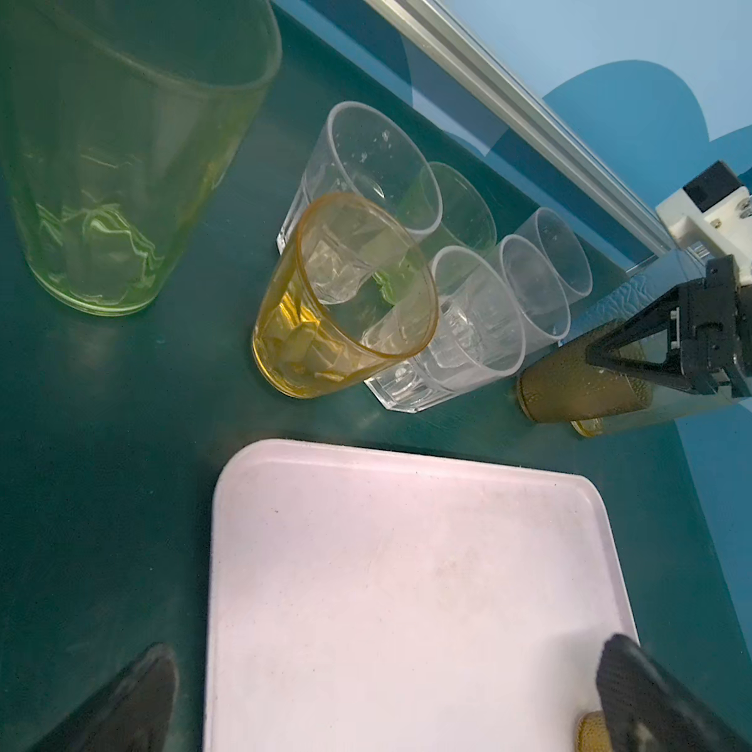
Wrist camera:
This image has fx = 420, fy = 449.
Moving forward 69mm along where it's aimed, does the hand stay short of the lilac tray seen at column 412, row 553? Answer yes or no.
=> yes
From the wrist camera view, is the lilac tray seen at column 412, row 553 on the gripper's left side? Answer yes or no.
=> no
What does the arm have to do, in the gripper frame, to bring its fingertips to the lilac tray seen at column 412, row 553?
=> right 16mm, down 120mm and forward 142mm
